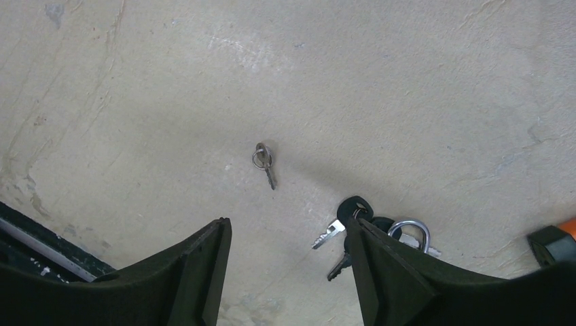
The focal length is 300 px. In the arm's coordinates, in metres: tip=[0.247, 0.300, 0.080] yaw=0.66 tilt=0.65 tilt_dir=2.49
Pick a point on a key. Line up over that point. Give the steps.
Key: at (354, 208)
Where the gripper would land: (308, 186)
Error right in the picture: about 0.033 m
Error up in the picture: about -0.013 m
Picture right, in the arm's axes = (cos(yaw), sin(yaw)) = (cos(0.66), sin(0.66)) = (0.790, 0.613)
Picture up, in the arm's axes = (-sin(yaw), cos(yaw)) = (-0.613, 0.790)
Move = error right * picture right + error up * picture up = 0.033 * (0.790, 0.613) + (-0.013) * (-0.613, 0.790) = (0.034, 0.010) m
New position = tip + move = (0.247, 0.300) + (0.034, 0.010) = (0.281, 0.310) m
Length of the move = sqrt(0.034^2 + 0.010^2) = 0.035 m
Lined up before the move (within 0.02 m)? 0.035 >= 0.02, so no
